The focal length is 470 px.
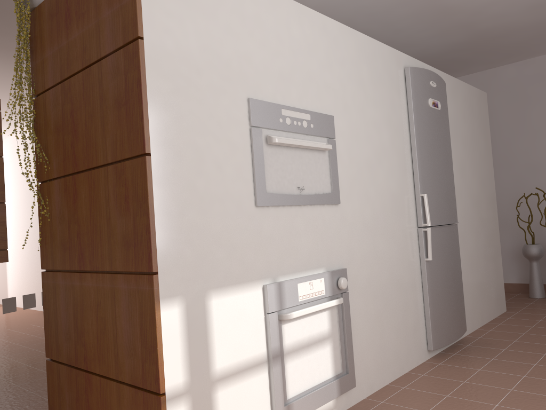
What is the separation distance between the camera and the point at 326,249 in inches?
90.9

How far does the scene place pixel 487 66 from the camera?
522 cm

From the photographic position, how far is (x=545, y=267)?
16.4ft

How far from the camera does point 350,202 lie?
2500mm

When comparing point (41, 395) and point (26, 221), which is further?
point (26, 221)

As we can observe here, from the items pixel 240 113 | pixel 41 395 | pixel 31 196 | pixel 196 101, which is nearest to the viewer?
pixel 196 101

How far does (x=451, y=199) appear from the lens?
11.1 ft

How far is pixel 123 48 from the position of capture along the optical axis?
1.67 m

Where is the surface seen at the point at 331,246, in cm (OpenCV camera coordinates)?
(29, 21, 234)

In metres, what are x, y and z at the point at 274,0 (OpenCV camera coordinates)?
(0.01, -0.93, 2.16)

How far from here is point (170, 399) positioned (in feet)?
5.20

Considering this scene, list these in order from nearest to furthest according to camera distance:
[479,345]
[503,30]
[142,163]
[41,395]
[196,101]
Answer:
[142,163] < [196,101] < [41,395] < [479,345] < [503,30]

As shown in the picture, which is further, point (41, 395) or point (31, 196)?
point (31, 196)

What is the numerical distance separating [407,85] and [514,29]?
1.83m

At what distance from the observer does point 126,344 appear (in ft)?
5.55

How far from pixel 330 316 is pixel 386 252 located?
0.66 m

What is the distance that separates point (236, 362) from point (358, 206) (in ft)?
3.69

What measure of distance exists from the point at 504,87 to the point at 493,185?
61.5 inches

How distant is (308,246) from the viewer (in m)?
2.21

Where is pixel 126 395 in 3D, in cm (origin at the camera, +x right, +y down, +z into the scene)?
(-53, 68, 170)

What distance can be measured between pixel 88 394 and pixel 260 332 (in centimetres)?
73

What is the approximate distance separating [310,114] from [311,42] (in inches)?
15.0

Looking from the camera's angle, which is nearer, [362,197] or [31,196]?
[362,197]
